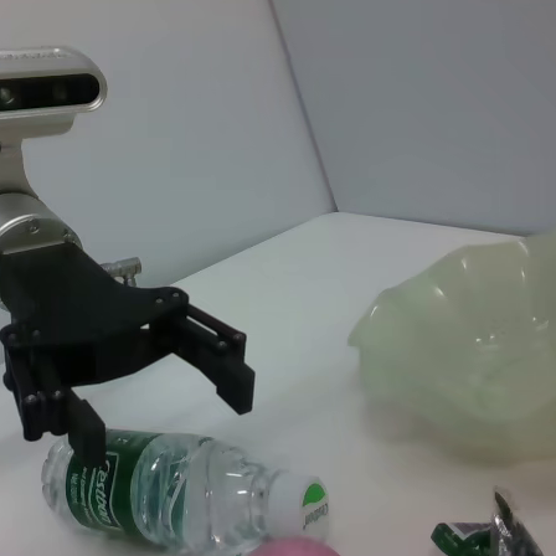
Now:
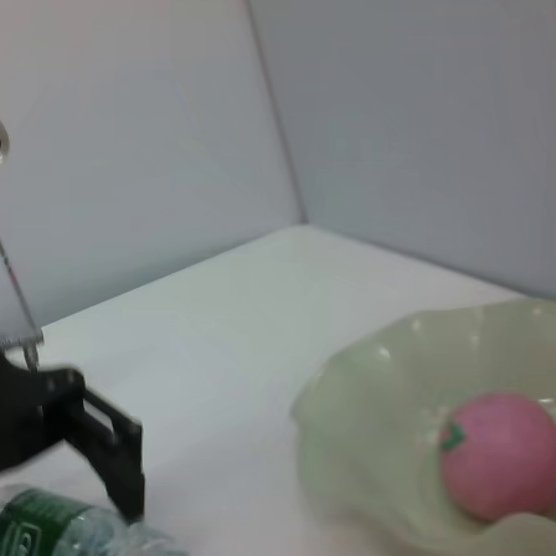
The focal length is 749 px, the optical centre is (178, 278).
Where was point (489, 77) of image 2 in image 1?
[514, 31]
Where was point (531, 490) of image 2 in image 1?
out of view
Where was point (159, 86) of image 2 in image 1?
[189, 81]
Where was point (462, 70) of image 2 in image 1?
[487, 28]
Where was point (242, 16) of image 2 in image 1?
[266, 11]
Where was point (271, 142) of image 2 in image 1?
[299, 131]
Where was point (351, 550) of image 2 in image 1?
[419, 461]
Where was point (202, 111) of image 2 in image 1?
[232, 103]
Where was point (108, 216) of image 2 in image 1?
[145, 210]
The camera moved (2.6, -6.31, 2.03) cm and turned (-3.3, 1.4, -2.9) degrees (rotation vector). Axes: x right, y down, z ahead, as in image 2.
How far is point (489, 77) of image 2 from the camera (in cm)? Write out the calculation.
In image 1: (514, 31)
Lens distortion: small
Corrected for the turn = (514, 31) rotated by (3.3, -1.4, 2.9) degrees = (512, 2)
Shift in y = 2 - 77 = -75 px
Pixels from centre = 2 - 278 = -276 px
Depth = (focal length * move down - pixels from centre * move ahead) / shift = (749 * (-6.31) - (-276) * 2.03) / (-75) = (-4726.19 - (-560.28)) / (-75) = -4165.91 / (-75) = 55.5 cm
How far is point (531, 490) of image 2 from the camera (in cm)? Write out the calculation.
In image 1: out of view, so can't triangulate
Depth by eye ~ 36.7 cm
